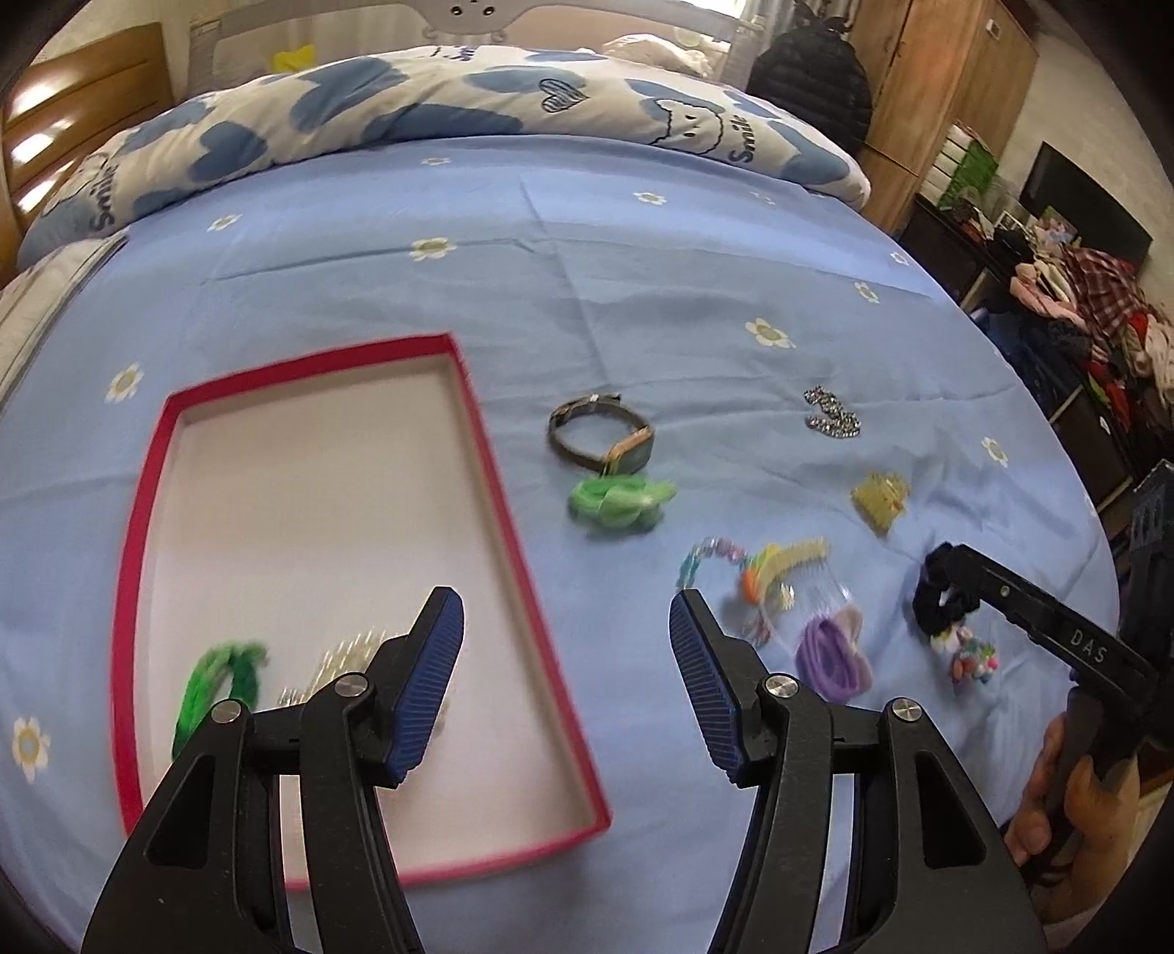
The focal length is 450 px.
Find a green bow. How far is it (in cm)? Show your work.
Pixel: (620, 503)
Opposite edges: (568, 503), (666, 503)
Apparent size = 666 − 568 = 98 px
Physical size ≈ 5.1 cm
Depth = focal length × physical size / apparent size = 450 × 5.1 / 98 = 23.4 cm
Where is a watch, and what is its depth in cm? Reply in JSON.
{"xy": [602, 440], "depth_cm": 27.5}
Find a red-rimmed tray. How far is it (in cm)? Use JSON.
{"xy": [496, 501], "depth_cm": 21.7}
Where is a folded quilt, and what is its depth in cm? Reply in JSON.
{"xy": [440, 110], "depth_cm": 54.4}
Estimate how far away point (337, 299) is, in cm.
32.2
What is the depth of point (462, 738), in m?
0.163
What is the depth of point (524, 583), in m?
0.188
